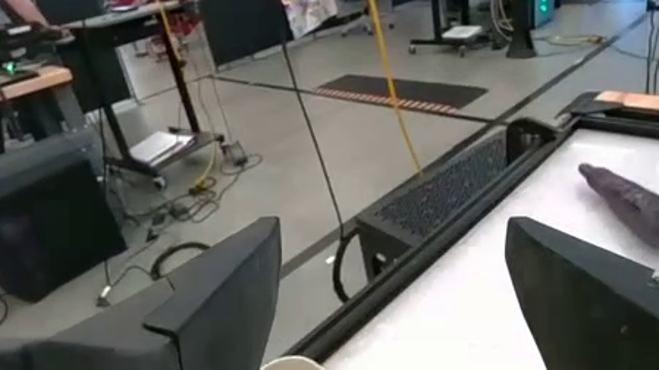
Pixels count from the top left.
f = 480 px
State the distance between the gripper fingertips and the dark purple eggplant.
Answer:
I'd put it at 17.7 inches.
